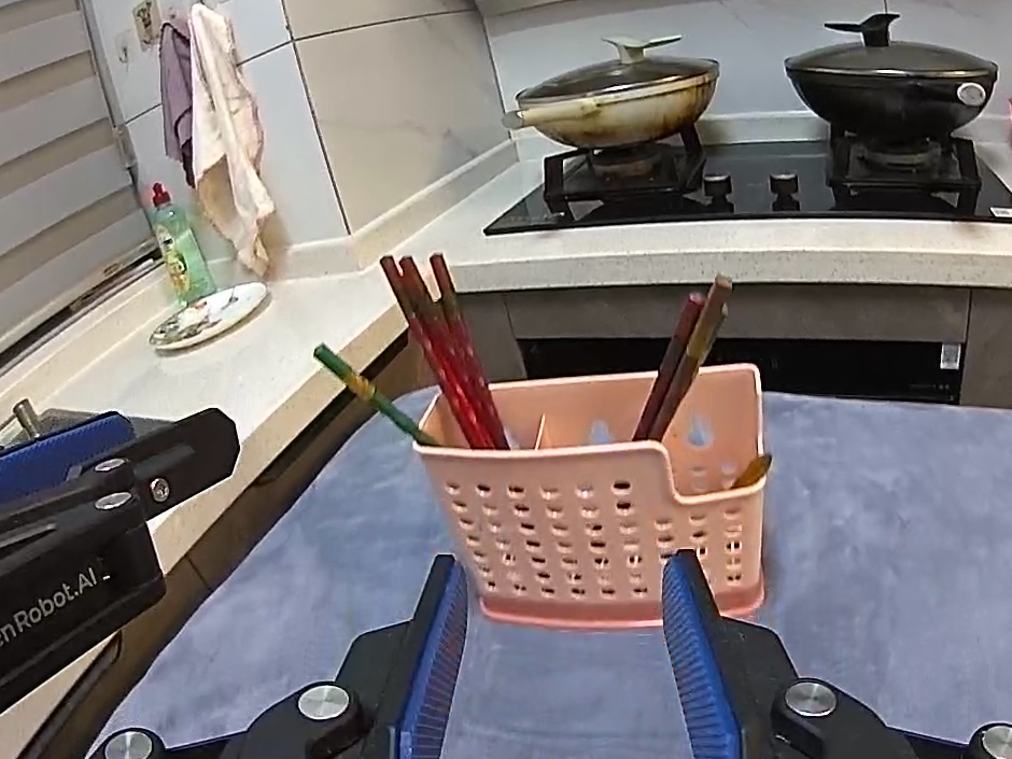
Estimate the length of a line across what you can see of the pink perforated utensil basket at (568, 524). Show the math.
Physical size ≈ 17.7 cm
Edges: (447, 514), (763, 489)
Apparent size = √((763 − 447)² + (514 − 489)²) = 317 px
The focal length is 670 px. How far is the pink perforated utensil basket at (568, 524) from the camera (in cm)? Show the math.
Depth = focal length × physical size ÷ apparent size = 670 × 17.7 ÷ 317 = 37.4 cm
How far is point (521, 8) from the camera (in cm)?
113.2
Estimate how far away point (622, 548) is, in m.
0.365
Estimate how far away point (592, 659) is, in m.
0.387
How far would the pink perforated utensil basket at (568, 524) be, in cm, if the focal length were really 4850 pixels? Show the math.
Depth = focal length × physical size ÷ apparent size = 4850 × 17.7 ÷ 317 = 270.8 cm
